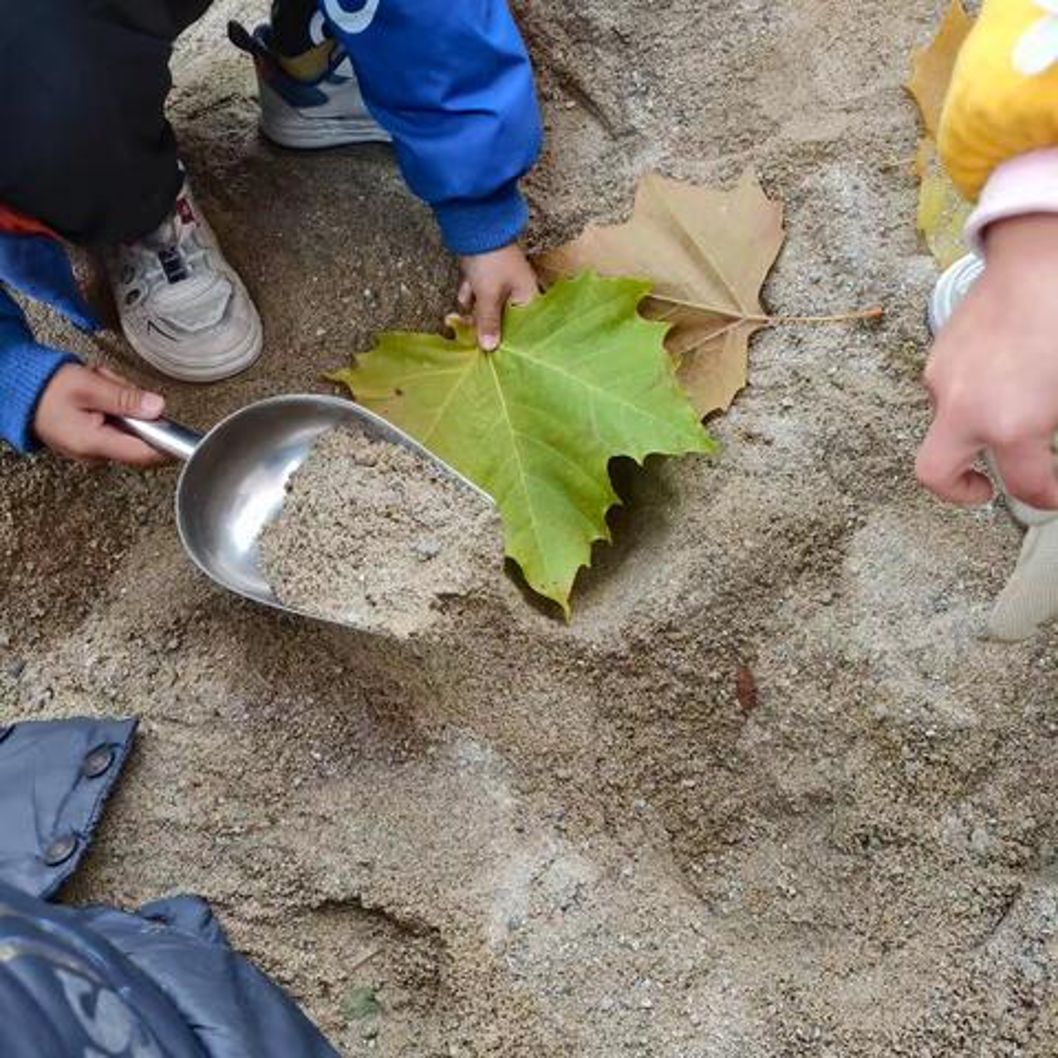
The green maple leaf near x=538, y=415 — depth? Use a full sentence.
The distance between the camera and the green maple leaf near x=538, y=415 comes out to 4.3 ft.
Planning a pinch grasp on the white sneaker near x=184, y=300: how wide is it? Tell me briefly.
Measured across, the white sneaker near x=184, y=300 comes to 0.3 ft.
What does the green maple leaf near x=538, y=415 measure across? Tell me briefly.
The green maple leaf near x=538, y=415 measures 0.8 ft across.
